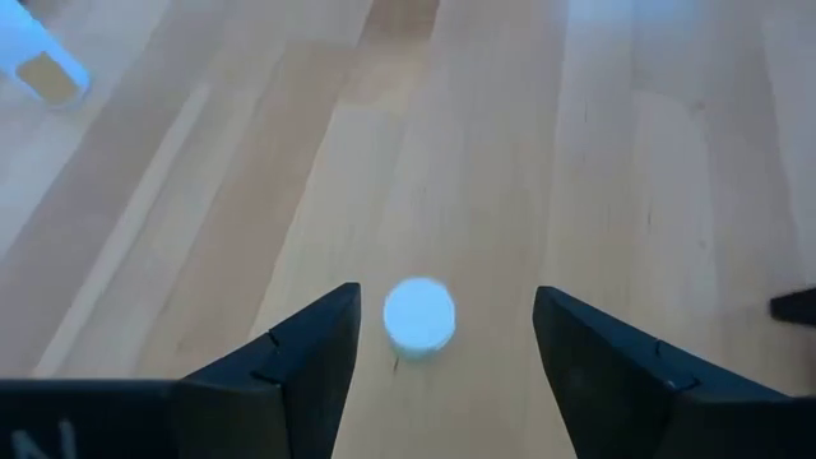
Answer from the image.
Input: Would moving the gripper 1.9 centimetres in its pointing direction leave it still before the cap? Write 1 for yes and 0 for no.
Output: 1
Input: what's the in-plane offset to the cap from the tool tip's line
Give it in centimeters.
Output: 0.8 centimetres left and 2.4 centimetres down
